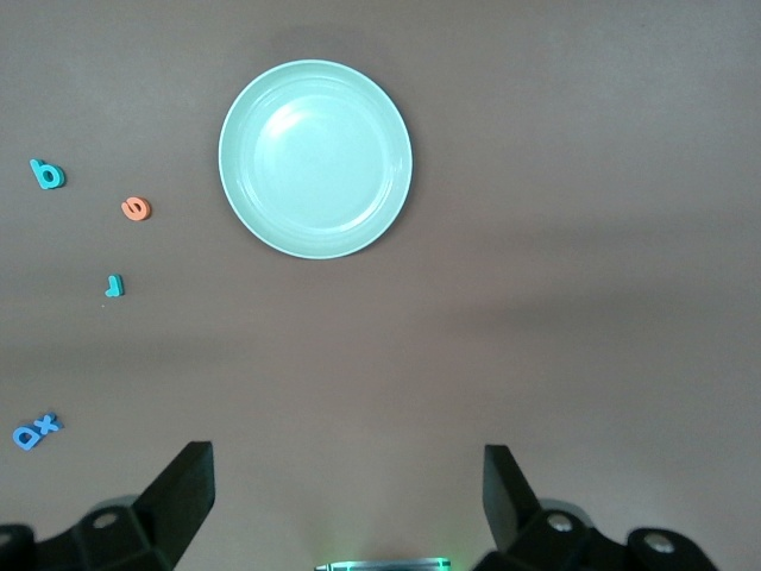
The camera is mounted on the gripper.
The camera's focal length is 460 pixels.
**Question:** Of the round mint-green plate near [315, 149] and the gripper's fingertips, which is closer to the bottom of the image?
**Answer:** the gripper's fingertips

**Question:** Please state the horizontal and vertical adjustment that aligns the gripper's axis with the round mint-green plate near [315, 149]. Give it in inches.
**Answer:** left 2.3; up 6.6

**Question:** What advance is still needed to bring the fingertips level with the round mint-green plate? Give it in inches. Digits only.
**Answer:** 13.6

